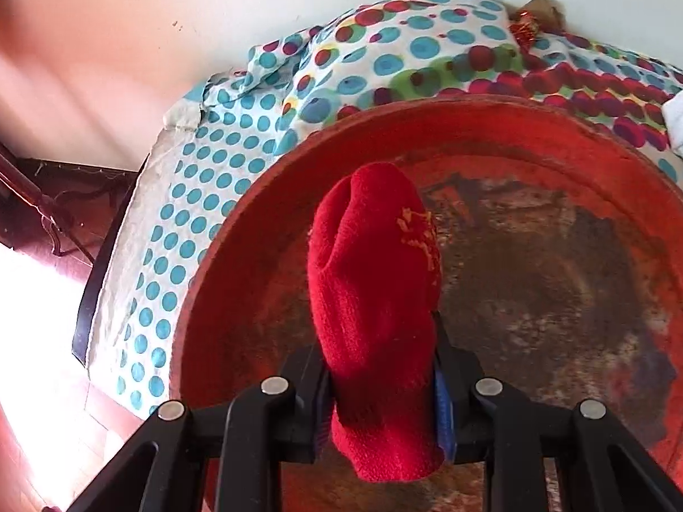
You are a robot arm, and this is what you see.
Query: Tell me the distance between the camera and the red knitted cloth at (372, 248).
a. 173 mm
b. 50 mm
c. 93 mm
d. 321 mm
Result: c
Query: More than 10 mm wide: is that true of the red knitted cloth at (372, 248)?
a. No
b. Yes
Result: b
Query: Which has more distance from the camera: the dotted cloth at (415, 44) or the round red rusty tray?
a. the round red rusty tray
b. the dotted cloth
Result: b
